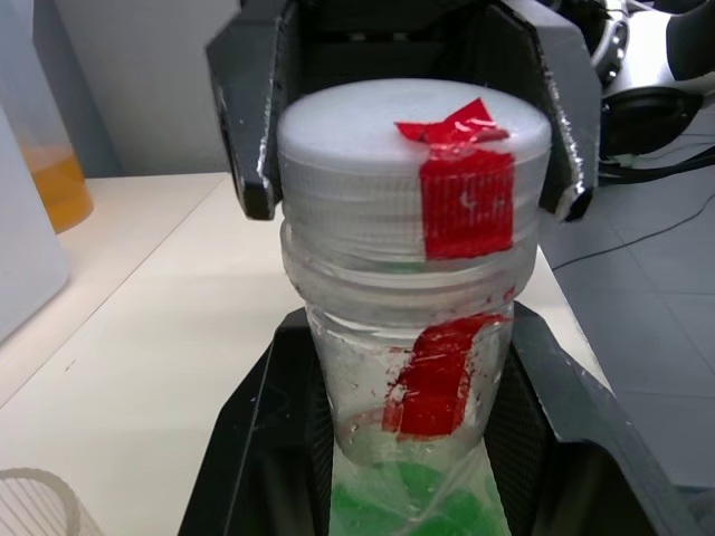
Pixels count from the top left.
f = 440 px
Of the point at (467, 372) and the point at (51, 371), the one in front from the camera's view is the point at (467, 372).
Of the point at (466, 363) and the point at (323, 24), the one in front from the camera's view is the point at (466, 363).
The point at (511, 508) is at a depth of 6.6 cm.
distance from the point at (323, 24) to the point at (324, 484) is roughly 8.5 cm
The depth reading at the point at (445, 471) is 7.0 cm.
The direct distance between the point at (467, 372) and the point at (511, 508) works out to 2.5 cm.
